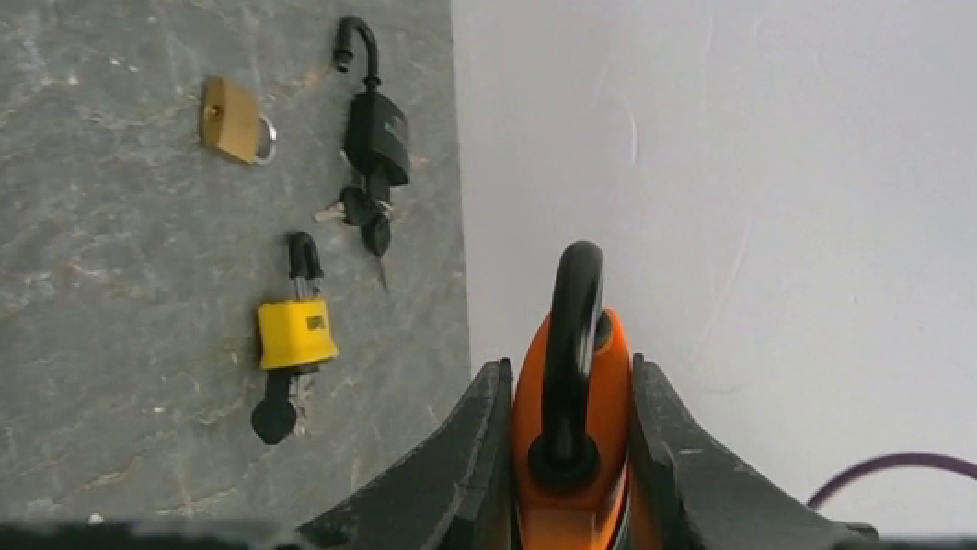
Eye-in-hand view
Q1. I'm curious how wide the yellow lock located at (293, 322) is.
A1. About 0.037 metres

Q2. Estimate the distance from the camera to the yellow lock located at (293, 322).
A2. About 0.427 metres

